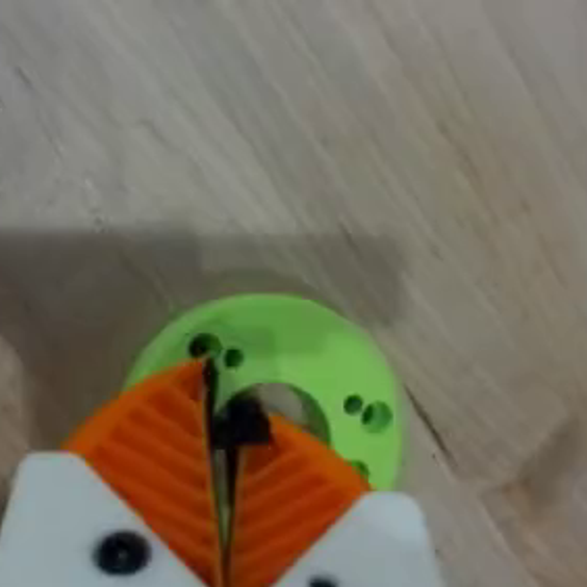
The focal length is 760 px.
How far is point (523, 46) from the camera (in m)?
0.250
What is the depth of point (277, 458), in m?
0.175
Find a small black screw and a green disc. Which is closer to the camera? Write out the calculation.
Small black screw: pixel (244, 425), depth ~ 18.0 cm
Green disc: pixel (338, 365), depth ~ 22.4 cm
Depths: 18.0 < 22.4
Answer: small black screw
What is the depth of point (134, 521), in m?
0.148
